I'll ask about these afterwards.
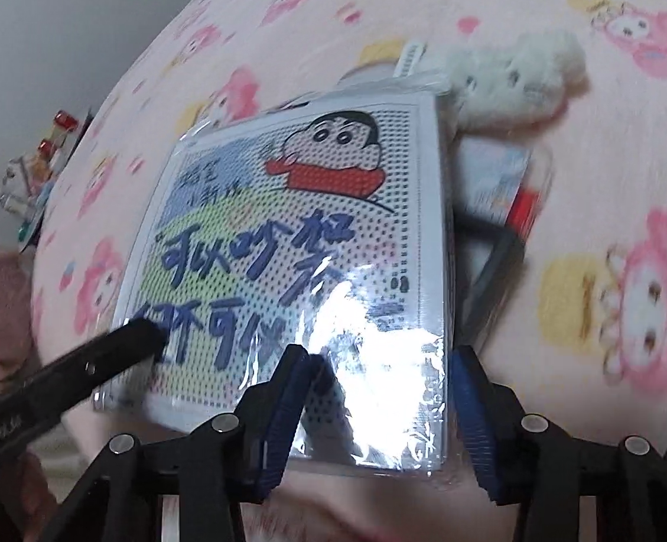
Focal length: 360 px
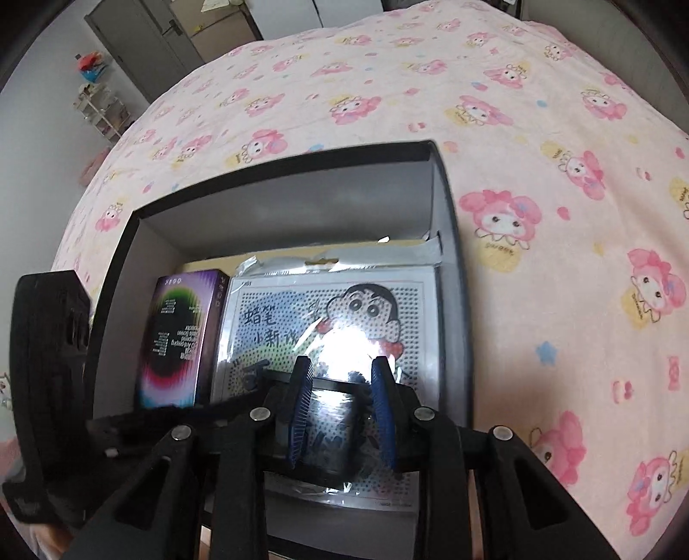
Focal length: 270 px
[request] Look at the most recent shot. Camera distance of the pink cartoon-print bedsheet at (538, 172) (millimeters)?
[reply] 208 mm.
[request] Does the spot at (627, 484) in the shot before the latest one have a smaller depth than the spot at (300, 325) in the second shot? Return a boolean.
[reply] True
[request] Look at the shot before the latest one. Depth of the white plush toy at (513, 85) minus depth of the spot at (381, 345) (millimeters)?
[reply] 28 mm.
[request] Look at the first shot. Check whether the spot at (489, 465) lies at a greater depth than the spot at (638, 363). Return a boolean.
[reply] False
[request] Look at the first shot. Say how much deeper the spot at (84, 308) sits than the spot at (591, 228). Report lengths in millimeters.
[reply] 143 mm.
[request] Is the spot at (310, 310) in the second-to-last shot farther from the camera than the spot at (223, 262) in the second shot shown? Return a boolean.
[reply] False
